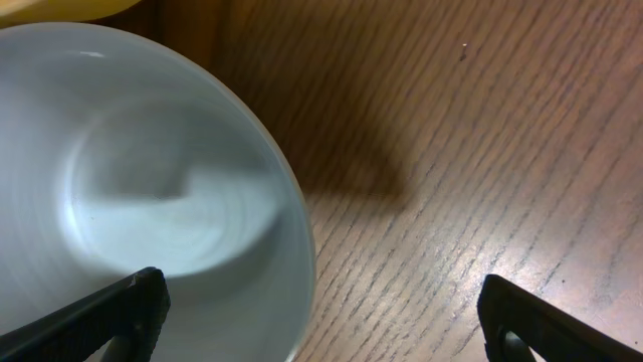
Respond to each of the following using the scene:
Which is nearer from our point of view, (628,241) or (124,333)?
(124,333)

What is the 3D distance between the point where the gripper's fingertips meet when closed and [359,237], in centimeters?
4.2

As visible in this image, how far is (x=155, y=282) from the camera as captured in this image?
91 millimetres

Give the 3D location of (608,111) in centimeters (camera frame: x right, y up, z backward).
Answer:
(10.3, 2.4, -11.5)

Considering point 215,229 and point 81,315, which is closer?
point 81,315

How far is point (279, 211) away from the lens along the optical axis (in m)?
0.13

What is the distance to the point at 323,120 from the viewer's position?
12.2cm

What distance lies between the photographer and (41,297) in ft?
0.41

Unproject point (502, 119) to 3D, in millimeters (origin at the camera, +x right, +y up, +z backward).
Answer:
(67, 22, -118)

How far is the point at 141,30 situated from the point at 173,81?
1.09 inches

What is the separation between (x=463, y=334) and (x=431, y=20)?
12.6cm

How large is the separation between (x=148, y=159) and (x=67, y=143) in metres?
0.03

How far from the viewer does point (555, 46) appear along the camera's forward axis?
0.366 ft

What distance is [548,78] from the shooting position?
0.11 meters

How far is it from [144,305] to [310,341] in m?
0.08

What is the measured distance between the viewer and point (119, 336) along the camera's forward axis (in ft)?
0.27

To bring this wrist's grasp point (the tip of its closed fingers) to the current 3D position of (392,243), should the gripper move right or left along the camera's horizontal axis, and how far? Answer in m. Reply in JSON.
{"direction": "right", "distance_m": 0.030}

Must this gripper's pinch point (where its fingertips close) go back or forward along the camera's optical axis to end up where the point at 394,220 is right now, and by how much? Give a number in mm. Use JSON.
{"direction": "forward", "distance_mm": 34}

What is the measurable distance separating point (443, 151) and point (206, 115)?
8.8 cm

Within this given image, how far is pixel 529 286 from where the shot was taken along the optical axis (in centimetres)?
13.1

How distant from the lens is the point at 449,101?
11.8cm

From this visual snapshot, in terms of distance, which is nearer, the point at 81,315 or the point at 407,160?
the point at 81,315

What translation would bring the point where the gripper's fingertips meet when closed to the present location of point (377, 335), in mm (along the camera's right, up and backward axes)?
(26, -33, -46)

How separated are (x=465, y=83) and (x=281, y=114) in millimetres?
67

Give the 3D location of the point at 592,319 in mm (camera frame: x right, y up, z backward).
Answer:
(113, -57, -133)
